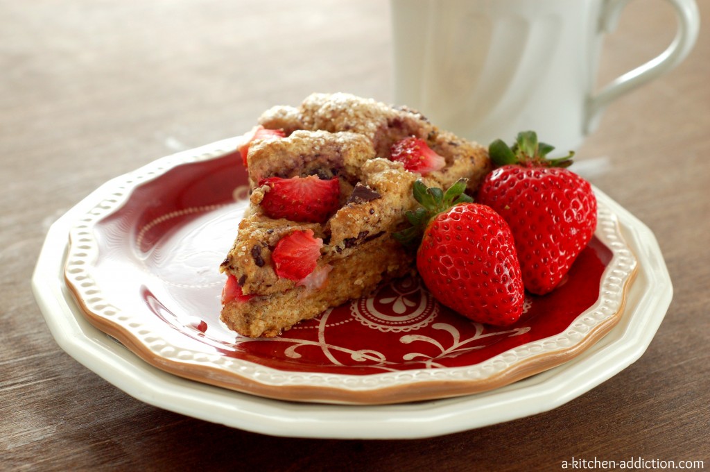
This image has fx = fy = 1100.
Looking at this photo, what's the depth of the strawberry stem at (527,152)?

396 mm

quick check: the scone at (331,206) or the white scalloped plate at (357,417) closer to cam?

the white scalloped plate

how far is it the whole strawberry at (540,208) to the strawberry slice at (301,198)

81 mm

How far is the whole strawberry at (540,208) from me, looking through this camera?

372 mm

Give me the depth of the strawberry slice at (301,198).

369 mm

